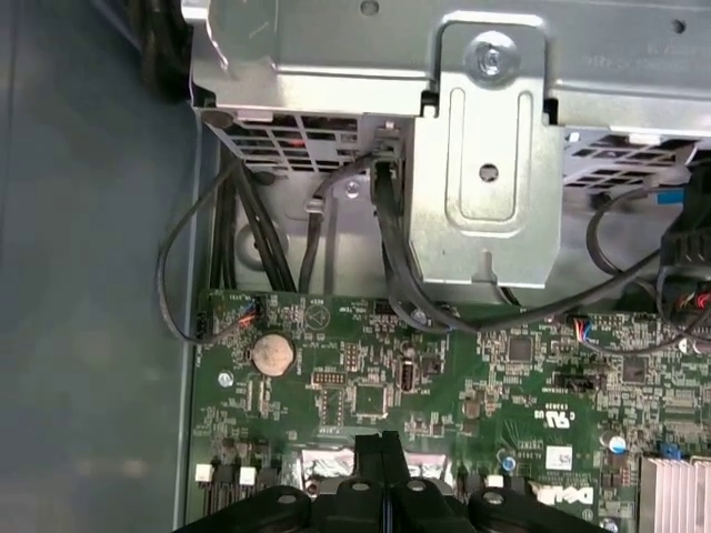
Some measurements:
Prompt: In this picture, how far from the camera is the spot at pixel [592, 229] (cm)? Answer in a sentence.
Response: Measured from the camera, the spot at pixel [592, 229] is 20.9 centimetres away.

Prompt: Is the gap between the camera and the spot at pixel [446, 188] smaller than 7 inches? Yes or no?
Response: yes

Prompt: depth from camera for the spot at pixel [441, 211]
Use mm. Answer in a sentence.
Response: The camera sees the spot at pixel [441, 211] at a depth of 140 millimetres.

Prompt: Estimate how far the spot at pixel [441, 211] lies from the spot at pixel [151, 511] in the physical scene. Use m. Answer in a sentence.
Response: The spot at pixel [441, 211] lies at a distance from the spot at pixel [151, 511] of about 0.173 metres.

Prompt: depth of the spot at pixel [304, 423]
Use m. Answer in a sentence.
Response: The z-distance from the camera to the spot at pixel [304, 423] is 0.219 metres.

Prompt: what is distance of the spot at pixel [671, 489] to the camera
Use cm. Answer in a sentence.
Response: The spot at pixel [671, 489] has a depth from the camera of 21.0 centimetres.

